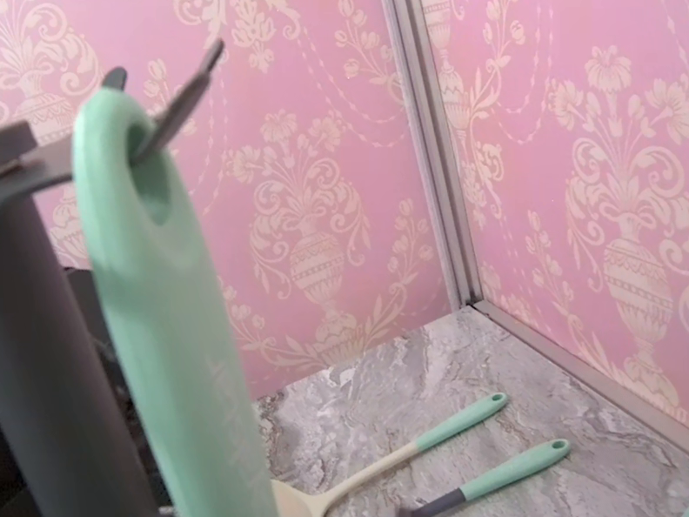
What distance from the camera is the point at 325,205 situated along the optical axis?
0.82 metres

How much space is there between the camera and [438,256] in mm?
903

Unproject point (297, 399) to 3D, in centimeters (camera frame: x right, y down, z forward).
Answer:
(-6.4, 16.4, 75.8)

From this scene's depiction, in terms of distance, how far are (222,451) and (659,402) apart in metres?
0.62

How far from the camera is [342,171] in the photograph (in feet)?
2.69

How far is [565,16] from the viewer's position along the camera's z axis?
0.54 m

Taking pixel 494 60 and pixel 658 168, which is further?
pixel 494 60

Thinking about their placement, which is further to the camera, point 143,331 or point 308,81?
point 308,81

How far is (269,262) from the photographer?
81.7cm

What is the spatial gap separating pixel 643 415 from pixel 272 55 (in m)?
0.56

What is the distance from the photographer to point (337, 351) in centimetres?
88.7

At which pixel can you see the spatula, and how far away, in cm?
(214,405), 9.6 cm

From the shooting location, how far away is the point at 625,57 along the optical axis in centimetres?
49.2

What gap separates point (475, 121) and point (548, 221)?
15.1cm

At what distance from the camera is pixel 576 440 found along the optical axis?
0.59m

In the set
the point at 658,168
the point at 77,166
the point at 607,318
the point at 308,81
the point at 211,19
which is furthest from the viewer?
the point at 308,81

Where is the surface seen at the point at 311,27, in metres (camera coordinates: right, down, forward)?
(-0.046, -0.286, 0.754)

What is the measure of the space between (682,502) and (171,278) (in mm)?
539
